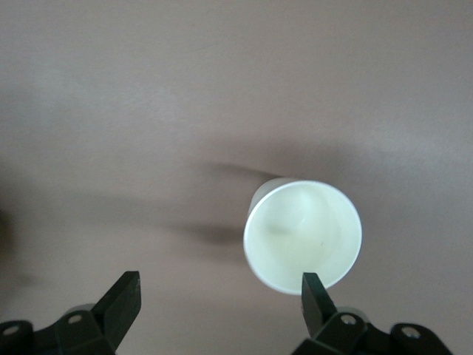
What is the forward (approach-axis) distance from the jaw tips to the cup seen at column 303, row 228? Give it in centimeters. ~9.7 cm.
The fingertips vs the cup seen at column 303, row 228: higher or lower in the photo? Lower.
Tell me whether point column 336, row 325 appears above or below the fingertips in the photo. Below.
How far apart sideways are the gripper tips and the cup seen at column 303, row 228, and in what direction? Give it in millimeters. 69 mm right.
